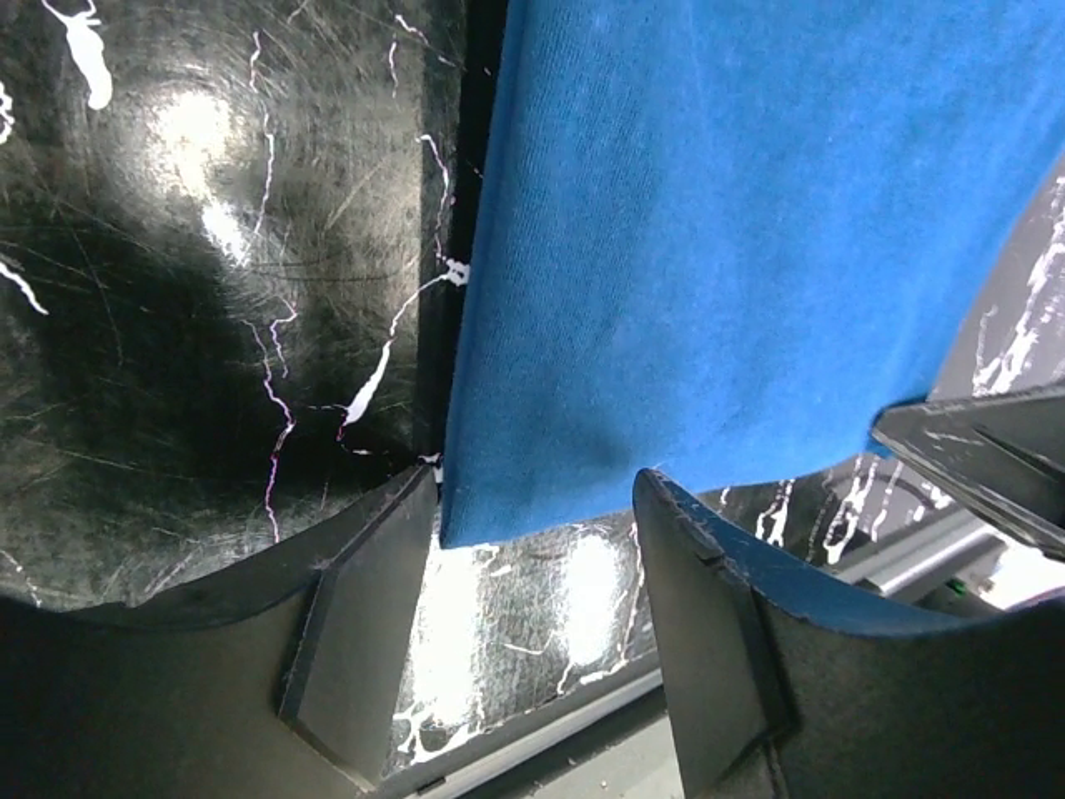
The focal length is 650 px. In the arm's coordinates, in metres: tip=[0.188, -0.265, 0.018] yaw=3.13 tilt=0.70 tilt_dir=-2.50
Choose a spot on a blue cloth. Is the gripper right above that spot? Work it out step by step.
Blue cloth: pixel (752, 203)
Going straight down, the gripper lands at: (504, 470)
Offset right in the image: about 0.080 m
Offset up in the image: about 0.056 m
Image right, in the arm's axes = (cos(yaw), sin(yaw)) = (cos(3.13), sin(3.13)) = (-1.000, 0.012)
Image up, in the arm's axes = (-sin(yaw), cos(yaw)) = (-0.012, -1.000)
Move = offset right * image right + offset up * image up = 0.080 * (-1.000, 0.012) + 0.056 * (-0.012, -1.000) = (-0.081, -0.055) m
Goal = tip + move = (0.188, -0.265) + (-0.081, -0.055) = (0.107, -0.320) m
Distance to move = sqrt((-0.081)^2 + (-0.055)^2) = 0.098 m
Lined up (within 0.02 m)? 0.098 >= 0.02, so no
